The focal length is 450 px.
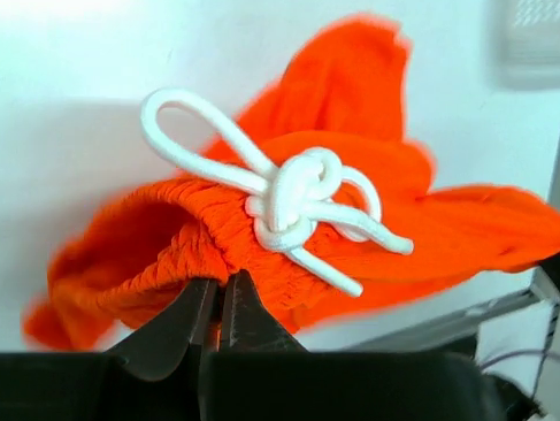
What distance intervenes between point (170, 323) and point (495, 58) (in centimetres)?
61.8

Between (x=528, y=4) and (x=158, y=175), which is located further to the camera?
(x=528, y=4)

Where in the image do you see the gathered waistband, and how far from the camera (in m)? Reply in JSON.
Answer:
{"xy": [193, 249], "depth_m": 0.156}

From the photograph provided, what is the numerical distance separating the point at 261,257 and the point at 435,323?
0.573 meters

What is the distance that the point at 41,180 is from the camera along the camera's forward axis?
1.145 ft

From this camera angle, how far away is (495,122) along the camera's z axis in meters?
0.625

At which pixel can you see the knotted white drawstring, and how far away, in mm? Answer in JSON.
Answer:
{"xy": [290, 204], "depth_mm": 165}

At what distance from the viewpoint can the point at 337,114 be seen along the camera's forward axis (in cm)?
45.3

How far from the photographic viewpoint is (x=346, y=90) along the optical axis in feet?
1.505

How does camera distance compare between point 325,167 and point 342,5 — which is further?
point 342,5

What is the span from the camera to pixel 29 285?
0.362 metres

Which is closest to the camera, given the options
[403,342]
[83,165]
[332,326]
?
[83,165]

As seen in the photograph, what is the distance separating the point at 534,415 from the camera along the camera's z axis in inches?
21.65

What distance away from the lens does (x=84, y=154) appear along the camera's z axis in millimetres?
362

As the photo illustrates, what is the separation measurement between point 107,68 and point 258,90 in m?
0.140

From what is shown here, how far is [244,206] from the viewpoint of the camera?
0.550ft

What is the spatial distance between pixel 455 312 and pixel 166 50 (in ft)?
1.825

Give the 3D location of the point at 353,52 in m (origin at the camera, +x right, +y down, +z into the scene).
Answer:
(0.073, -0.158, 0.463)

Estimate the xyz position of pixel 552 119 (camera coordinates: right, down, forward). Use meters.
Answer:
(0.394, -0.132, 0.691)
